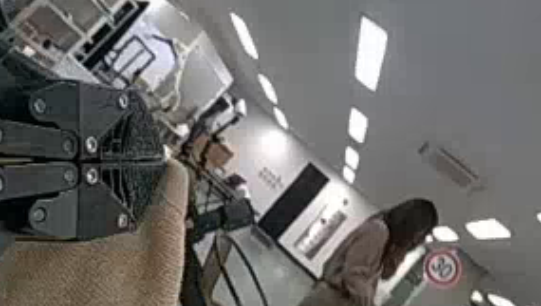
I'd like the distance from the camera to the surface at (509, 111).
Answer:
302.0 centimetres
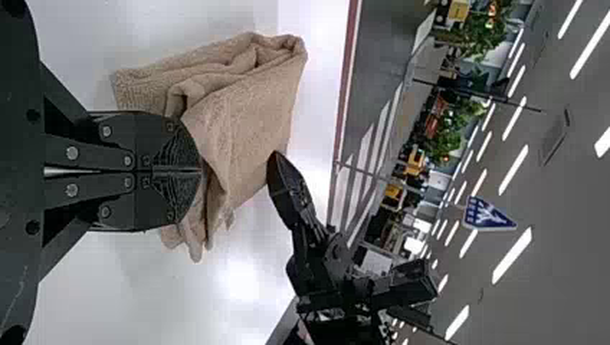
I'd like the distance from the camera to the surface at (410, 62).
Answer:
587.1 centimetres
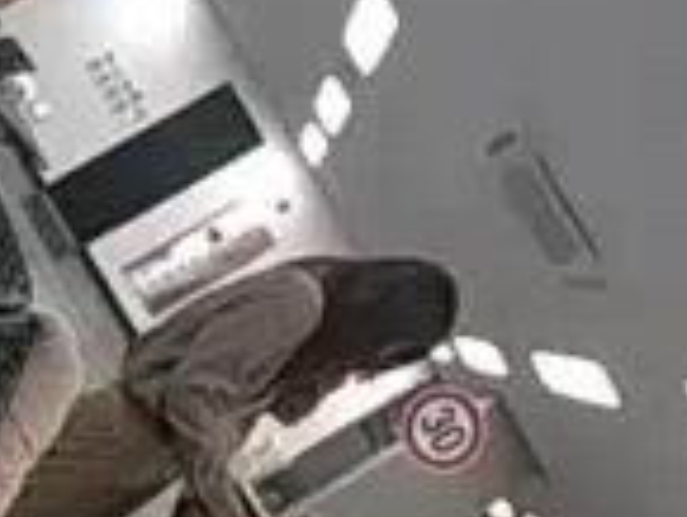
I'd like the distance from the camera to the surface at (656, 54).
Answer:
323.8 centimetres
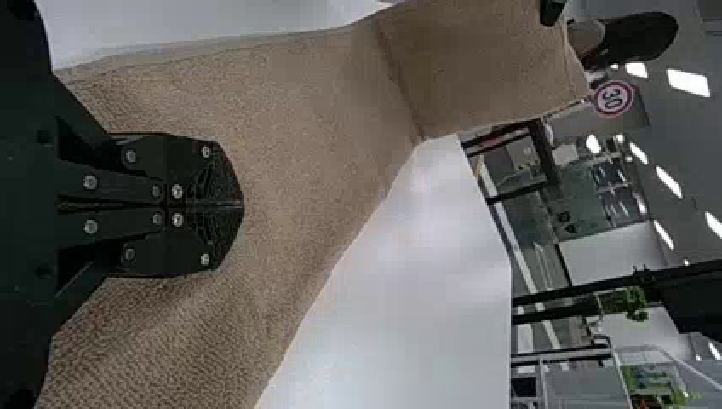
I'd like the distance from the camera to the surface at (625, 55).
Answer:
167.7 centimetres
